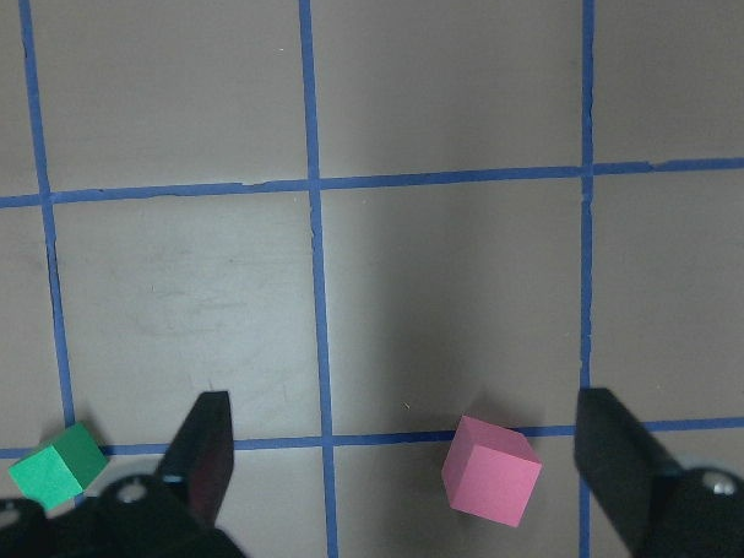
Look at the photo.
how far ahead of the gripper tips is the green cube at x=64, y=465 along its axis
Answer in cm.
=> 29.2 cm.
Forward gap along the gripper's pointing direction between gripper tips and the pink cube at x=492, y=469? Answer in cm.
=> 27.9 cm.
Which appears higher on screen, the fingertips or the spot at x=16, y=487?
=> The fingertips.
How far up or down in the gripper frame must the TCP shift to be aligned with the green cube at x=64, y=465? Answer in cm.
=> 20.2 cm down.
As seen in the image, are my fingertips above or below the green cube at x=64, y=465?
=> Above.
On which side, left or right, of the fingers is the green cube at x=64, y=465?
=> Left.
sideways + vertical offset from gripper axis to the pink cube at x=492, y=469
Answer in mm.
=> 89 mm right, then 192 mm down.
